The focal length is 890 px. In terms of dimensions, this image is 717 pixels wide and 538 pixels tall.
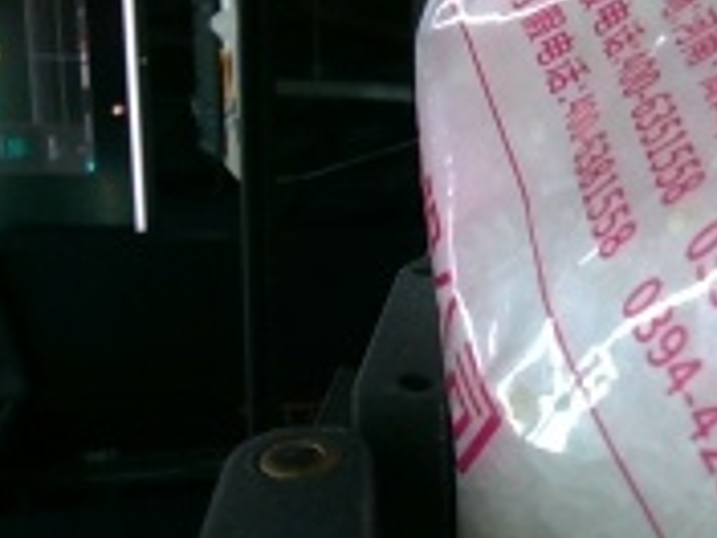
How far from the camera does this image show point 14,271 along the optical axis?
69.06 inches

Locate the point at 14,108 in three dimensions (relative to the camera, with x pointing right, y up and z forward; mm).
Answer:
(-554, 263, 1644)

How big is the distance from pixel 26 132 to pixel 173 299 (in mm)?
371

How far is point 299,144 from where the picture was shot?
168.8 centimetres

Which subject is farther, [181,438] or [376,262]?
[181,438]

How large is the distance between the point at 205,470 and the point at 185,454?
0.09 m

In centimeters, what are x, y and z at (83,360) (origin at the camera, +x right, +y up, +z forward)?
(-50.4, -17.7, 181.1)

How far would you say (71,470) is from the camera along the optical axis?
178.1 centimetres

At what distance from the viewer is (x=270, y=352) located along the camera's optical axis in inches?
49.68

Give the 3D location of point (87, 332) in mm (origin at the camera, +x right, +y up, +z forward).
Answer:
(-490, -122, 1791)

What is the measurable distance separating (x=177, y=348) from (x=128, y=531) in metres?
0.38

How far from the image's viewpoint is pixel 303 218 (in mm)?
1710

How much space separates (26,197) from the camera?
168.5 cm

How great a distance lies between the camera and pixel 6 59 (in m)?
1.62

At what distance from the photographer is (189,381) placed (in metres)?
1.83

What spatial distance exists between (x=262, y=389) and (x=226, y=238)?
1.724 feet

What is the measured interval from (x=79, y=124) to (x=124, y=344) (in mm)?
416

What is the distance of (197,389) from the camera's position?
6.068 feet

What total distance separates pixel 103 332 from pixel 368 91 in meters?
0.68
